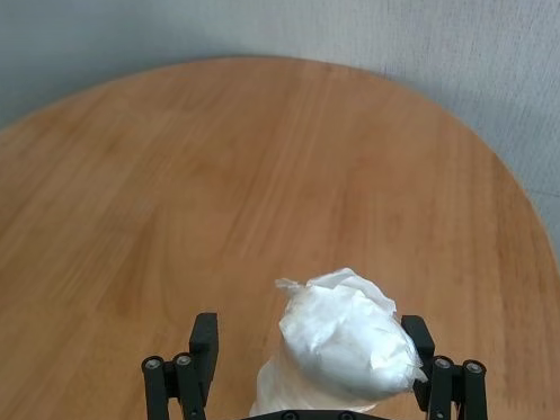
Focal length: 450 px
[request] Give me the range from the camera to the sandbag at (340, 333). No need to be exact. Use a full sentence.
[reply] The photo places the sandbag at (340, 333) at a depth of 5 inches.
[request] what is distance of the spot at pixel (259, 314) to the camera
No need to be exact. Use a full sentence.
[reply] The depth at the spot at pixel (259, 314) is 12 inches.
[request] Which one is less deep in the scene, the spot at pixel (505, 402) or the spot at pixel (532, 148)? Use a full sentence.
[reply] In this photo, of the spot at pixel (505, 402) and the spot at pixel (532, 148), the one closer to the camera is the spot at pixel (505, 402).
[request] please estimate depth for the spot at pixel (311, 57)
No need to be exact. Use a full sentence.
[reply] In camera coordinates, the spot at pixel (311, 57) has a depth of 20 inches.
[request] Tell me which of the spot at pixel (481, 232) and the spot at pixel (361, 161) is more distant from the lens. Use a full sentence.
[reply] Comparing how far the spot at pixel (481, 232) and the spot at pixel (361, 161) are from the camera, the farther is the spot at pixel (361, 161).
[request] I'm checking: the spot at pixel (355, 161) further than 6 inches from the camera? True or false?
[reply] true
[request] I'd like to know the distance between the spot at pixel (505, 402) and the sandbag at (340, 333). No need to be exact. Use a full sentence.
[reply] From the spot at pixel (505, 402) to the sandbag at (340, 333) it is 6 inches.
[request] Calculate the distance from the spot at pixel (361, 161) to the spot at pixel (532, 148). No need to be exact. Use a full sentence.
[reply] The segment joining the spot at pixel (361, 161) and the spot at pixel (532, 148) has a length of 8 inches.
